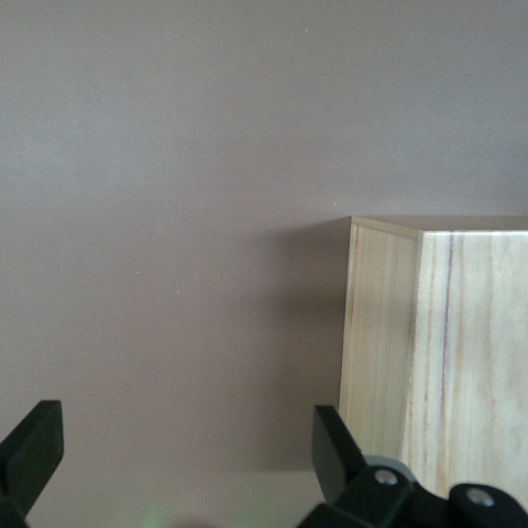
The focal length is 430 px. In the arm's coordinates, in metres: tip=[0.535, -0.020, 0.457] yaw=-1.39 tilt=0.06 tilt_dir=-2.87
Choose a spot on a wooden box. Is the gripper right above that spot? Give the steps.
Wooden box: pixel (451, 376)
Spot straight below the gripper: (206, 265)
Error right in the image ≈ 0.253 m
Error up in the image ≈ -0.091 m
Image right, in the arm's axes = (cos(yaw), sin(yaw)) = (cos(-1.39), sin(-1.39)) = (0.180, -0.984)
Image up, in the arm's axes = (-sin(yaw), cos(yaw)) = (0.984, 0.180)
Move = error right × image right + error up × image up = 0.253 × (0.180, -0.984) + (-0.091) × (0.984, 0.180) = (-0.044, -0.265) m
New position = tip + move = (0.535, -0.020) + (-0.044, -0.265) = (0.491, -0.285) m
Distance to move = √((-0.044)² + (-0.265)²) = 0.269 m
Lined up (within 0.02 m)? 0.269 ≥ 0.02, so no
